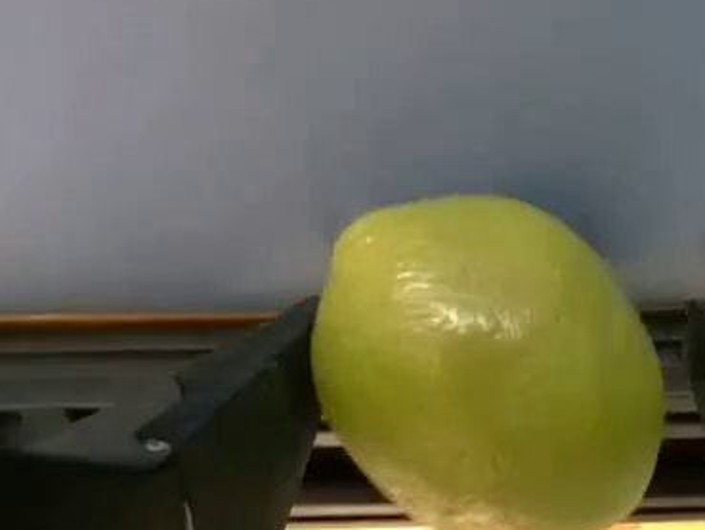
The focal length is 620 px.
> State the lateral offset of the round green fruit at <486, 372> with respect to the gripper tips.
0.3 cm to the left, roughly.
